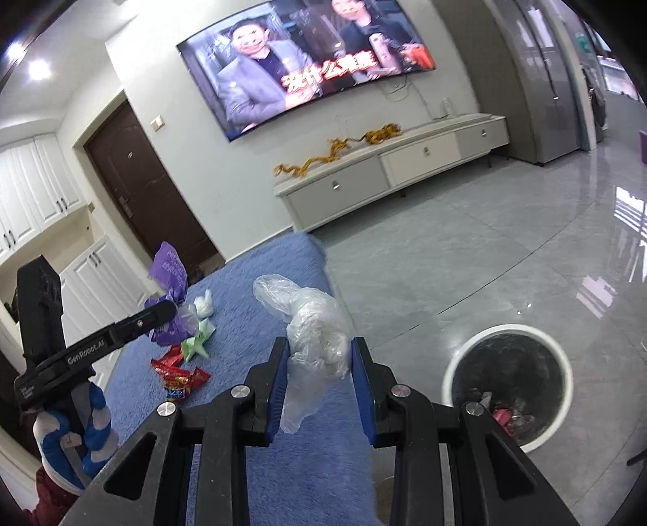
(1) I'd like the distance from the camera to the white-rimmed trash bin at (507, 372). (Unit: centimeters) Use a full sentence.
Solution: The depth of the white-rimmed trash bin at (507, 372) is 39.4 cm.
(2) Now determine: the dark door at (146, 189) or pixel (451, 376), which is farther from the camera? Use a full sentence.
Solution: Out of the dark door at (146, 189) and pixel (451, 376), the one further from the camera is the dark door at (146, 189).
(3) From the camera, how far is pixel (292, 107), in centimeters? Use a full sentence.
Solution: The distance between the lens and pixel (292, 107) is 123.2 cm.
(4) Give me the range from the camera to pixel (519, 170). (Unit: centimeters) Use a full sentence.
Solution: From the viewpoint of this photo, pixel (519, 170) is 123.5 cm away.
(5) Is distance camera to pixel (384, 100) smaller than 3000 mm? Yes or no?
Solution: Yes
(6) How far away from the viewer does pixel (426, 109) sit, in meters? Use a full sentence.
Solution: In camera coordinates, pixel (426, 109) has a depth of 1.388 m.
